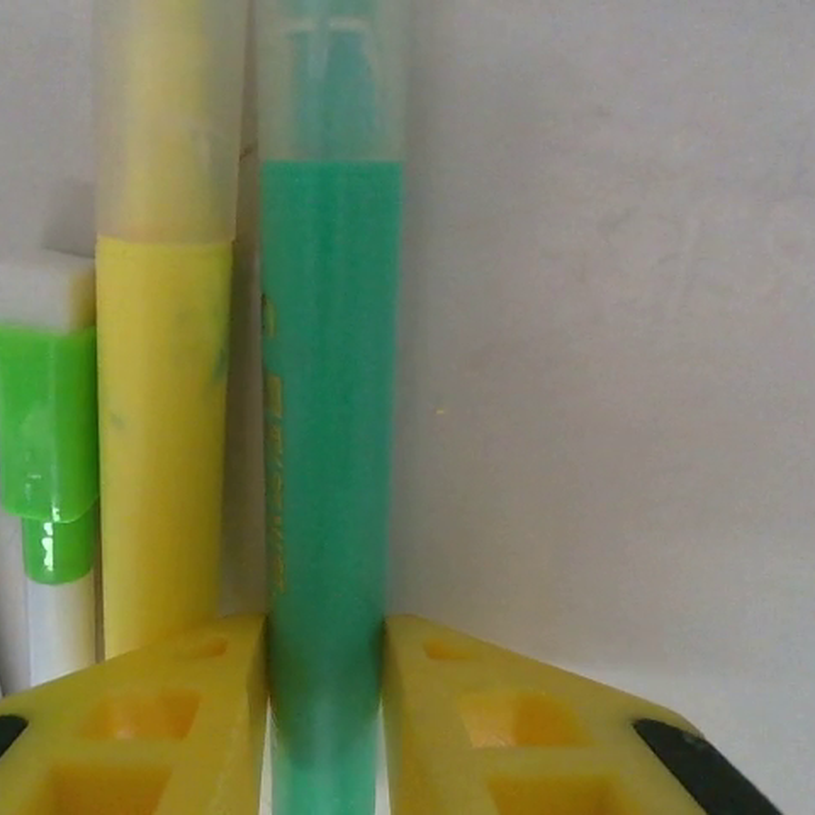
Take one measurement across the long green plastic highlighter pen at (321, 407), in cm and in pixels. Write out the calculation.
Physical size ~ 1.4 cm
Edges: (265, 407), (393, 407)
Size in the image = 393 - 265 = 128 px
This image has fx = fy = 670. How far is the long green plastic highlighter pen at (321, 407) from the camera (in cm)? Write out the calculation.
Depth = focal length * physical size / size in the image = 670 * 1.4 / 128 = 7.3 cm
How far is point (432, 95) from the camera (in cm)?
7.1
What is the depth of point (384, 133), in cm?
6.5
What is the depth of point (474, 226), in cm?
7.5
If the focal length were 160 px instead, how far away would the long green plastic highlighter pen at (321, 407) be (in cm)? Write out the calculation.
Depth = focal length * physical size / size in the image = 160 * 1.4 / 128 = 1.8 cm
